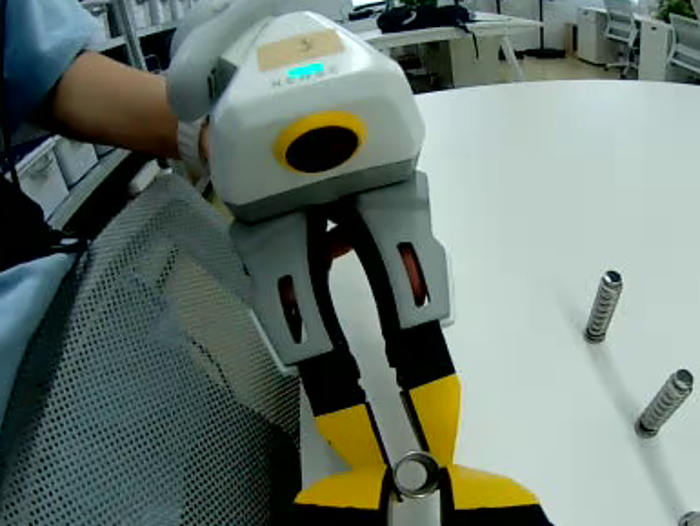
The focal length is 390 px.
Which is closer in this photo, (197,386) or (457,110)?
(197,386)

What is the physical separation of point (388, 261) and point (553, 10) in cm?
502.4

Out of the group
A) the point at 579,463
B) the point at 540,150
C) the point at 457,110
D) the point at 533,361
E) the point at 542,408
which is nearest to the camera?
the point at 579,463

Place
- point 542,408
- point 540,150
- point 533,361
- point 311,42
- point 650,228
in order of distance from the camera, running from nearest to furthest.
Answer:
point 311,42 < point 542,408 < point 533,361 < point 650,228 < point 540,150

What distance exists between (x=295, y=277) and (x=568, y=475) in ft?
0.600

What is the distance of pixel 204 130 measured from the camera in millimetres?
191

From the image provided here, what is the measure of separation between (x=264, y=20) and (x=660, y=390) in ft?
0.830

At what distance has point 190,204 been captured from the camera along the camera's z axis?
288 millimetres

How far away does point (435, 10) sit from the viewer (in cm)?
180.2

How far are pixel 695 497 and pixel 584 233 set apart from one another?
10.05 inches

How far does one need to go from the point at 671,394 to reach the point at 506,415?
0.103m

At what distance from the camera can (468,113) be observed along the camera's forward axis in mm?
597

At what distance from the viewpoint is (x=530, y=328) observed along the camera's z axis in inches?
9.95

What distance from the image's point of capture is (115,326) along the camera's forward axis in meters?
0.211

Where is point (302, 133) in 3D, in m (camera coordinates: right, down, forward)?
(-0.014, -0.037, 0.106)

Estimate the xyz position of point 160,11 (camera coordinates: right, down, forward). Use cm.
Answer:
(-130.1, -160.8, 187.1)

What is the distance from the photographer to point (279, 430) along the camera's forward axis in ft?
0.930

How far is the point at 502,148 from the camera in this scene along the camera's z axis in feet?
1.559

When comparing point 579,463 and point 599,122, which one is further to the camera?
point 599,122

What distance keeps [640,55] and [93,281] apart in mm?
4132

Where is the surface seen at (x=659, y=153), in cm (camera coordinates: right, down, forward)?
(42.5, -16.7, 39.6)

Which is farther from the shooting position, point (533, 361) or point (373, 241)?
point (533, 361)

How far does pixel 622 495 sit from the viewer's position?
14.4 centimetres
